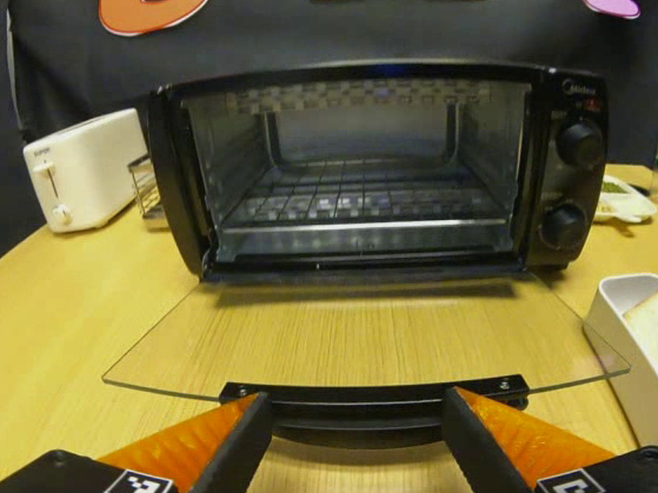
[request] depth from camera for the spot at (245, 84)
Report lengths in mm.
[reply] Roughly 212 mm from the viewpoint.
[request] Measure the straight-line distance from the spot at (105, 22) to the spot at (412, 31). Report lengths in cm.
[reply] 57.3 cm
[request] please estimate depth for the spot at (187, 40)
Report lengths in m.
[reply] The spot at (187, 40) sits about 0.520 m away.
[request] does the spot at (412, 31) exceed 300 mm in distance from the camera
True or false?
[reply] true
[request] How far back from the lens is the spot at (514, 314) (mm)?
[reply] Close to 246 mm.
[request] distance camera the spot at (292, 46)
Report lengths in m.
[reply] Close to 0.523 m.
